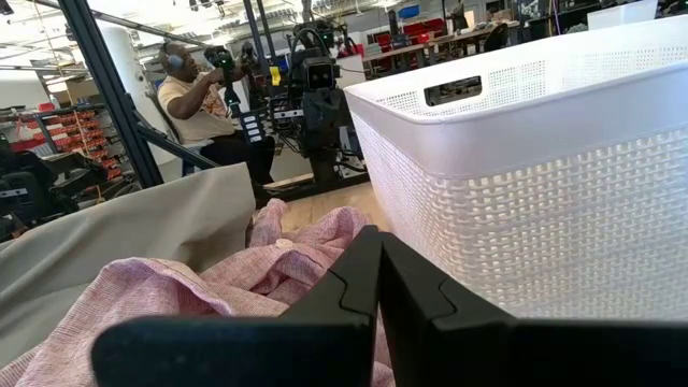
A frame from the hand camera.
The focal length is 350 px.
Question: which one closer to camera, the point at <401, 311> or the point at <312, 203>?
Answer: point at <401, 311>

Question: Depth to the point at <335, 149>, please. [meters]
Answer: 0.748

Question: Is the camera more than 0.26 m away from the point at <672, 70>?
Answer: No.

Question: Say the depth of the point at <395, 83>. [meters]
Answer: 0.459

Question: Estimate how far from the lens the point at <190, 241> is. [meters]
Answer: 0.263

